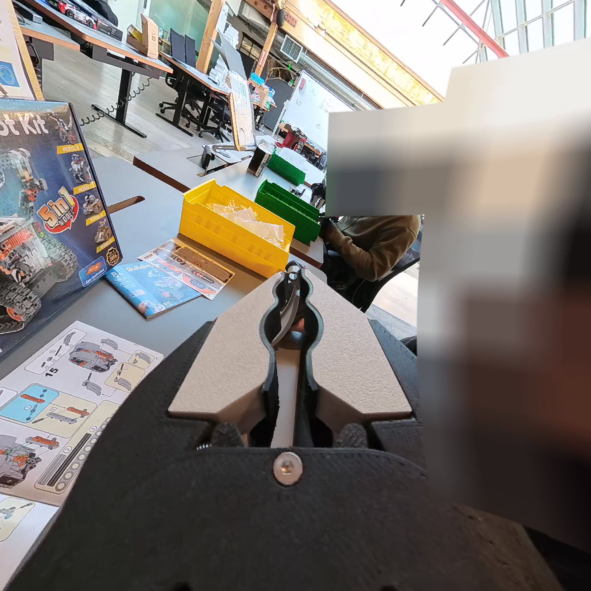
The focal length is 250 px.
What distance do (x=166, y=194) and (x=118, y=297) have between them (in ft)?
1.477

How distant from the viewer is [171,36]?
11.505ft

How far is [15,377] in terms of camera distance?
271mm

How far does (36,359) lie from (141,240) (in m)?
0.310

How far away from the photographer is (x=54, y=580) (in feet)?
0.125

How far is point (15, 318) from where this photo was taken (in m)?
0.271

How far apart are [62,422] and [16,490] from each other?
58mm

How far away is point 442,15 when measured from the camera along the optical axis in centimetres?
479.8

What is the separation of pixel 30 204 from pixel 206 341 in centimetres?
34.2

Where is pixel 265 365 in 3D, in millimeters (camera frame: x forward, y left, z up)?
(77, 9, -22)

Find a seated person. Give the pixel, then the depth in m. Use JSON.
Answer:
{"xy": [374, 243], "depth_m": 1.125}

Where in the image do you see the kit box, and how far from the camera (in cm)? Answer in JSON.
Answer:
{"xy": [48, 207], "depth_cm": 29.4}

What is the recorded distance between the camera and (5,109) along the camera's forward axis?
244mm

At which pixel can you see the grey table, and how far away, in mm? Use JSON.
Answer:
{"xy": [144, 230], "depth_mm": 562}

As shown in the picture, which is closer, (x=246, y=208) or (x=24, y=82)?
(x=24, y=82)

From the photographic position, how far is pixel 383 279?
1.365 m

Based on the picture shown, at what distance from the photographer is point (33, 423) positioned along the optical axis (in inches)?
9.82

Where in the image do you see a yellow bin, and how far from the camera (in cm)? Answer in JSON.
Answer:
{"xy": [236, 236], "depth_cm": 61.3}

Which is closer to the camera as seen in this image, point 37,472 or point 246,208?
point 37,472

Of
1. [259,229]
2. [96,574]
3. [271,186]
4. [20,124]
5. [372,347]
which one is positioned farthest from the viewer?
[271,186]

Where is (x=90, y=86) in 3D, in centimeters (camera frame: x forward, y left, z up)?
(321.1, 266.1, 271.2)
